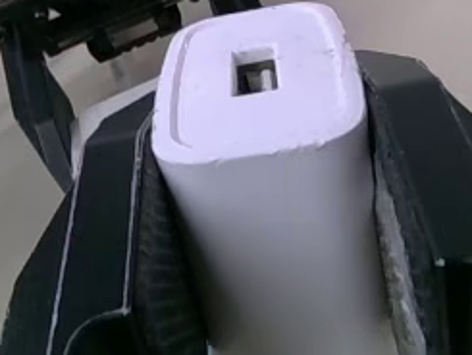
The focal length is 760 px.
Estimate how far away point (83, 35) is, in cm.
26.2
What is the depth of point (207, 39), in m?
0.090
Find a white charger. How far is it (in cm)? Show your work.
Position in the image: (261, 143)
Edge pixels: (194, 249), (372, 218)
Span in pixels = sqrt((372 - 194)^2 + (249 - 218)^2) = 181 px
Physical span: about 1.8 cm
Depth = focal length * physical span / span in pixels = 760 * 1.8 / 181 = 7.6 cm
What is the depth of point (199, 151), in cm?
7.4
